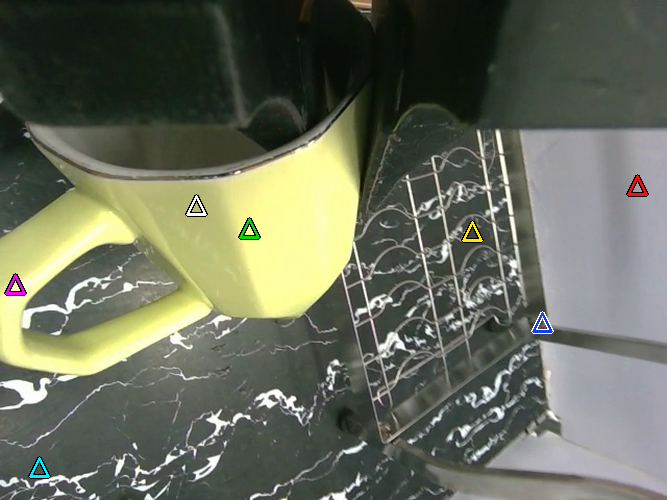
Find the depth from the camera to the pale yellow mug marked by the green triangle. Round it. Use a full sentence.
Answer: The image puts the pale yellow mug marked by the green triangle at a depth of 9 centimetres.
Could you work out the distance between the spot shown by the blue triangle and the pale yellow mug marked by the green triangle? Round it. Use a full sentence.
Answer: The pale yellow mug marked by the green triangle lies at a distance from the spot shown by the blue triangle of about 51 centimetres.
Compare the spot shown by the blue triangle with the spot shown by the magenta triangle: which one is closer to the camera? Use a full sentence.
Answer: Depth-wise, of the spot shown by the blue triangle and the spot shown by the magenta triangle, the nearer is the spot shown by the magenta triangle.
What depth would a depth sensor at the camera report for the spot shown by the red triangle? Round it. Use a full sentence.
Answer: The estimated depth of the spot shown by the red triangle from the camera is 50 centimetres.
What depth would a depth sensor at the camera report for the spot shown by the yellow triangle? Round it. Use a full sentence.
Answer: The distance between the lens and the spot shown by the yellow triangle is 54 centimetres.
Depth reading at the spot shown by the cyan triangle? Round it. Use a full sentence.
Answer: The range from the camera to the spot shown by the cyan triangle is 28 centimetres.
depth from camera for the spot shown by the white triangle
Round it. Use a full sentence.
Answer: The spot shown by the white triangle sits 8 centimetres from the camera.
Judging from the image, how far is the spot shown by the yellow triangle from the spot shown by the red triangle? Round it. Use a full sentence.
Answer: In the real scene, the spot shown by the yellow triangle and the spot shown by the red triangle are separated by 21 centimetres, point to point.
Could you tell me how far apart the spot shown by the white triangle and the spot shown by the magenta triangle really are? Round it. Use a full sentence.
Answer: The spot shown by the white triangle and the spot shown by the magenta triangle are 4 centimetres apart.
